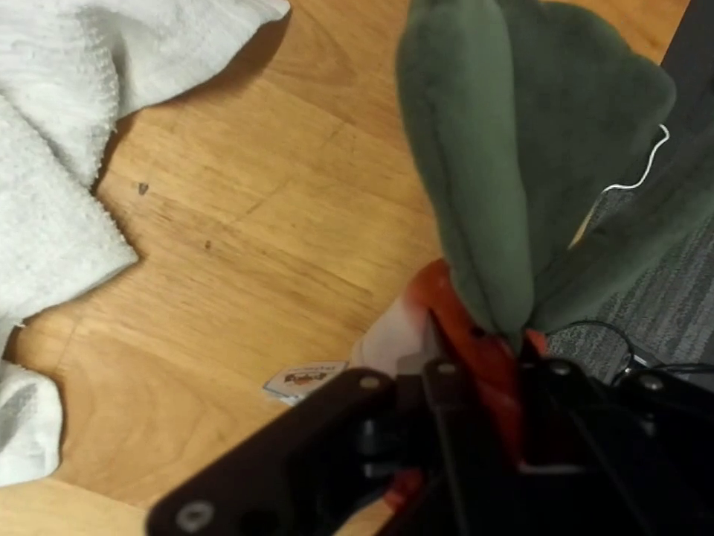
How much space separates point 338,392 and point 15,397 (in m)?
0.212

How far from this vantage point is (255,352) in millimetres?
290

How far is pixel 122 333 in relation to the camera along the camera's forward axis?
27.9 cm

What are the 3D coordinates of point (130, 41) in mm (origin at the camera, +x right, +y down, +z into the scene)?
(-100, -100, 245)

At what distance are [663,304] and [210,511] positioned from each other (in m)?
1.465

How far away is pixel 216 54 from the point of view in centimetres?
24.9

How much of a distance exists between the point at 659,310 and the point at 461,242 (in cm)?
138.1

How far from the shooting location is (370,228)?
297mm

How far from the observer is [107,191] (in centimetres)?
27.6

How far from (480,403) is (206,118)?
0.227 m

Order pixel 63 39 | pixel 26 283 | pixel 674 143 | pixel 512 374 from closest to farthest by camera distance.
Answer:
pixel 512 374, pixel 63 39, pixel 26 283, pixel 674 143

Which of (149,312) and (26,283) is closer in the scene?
(26,283)

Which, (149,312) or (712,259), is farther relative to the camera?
(712,259)

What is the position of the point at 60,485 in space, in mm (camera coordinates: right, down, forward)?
(-149, 109, 278)

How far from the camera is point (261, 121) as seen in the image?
11.26 inches

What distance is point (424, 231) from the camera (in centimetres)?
30.1

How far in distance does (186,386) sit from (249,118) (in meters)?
0.143

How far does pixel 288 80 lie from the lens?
11.30 inches

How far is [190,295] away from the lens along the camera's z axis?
0.932ft

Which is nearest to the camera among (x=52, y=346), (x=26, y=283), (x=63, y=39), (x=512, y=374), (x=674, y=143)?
(x=512, y=374)

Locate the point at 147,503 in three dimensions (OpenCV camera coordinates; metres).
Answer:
(-0.108, 0.122, 0.285)

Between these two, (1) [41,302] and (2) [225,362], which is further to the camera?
(2) [225,362]

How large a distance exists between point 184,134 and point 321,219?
82 mm
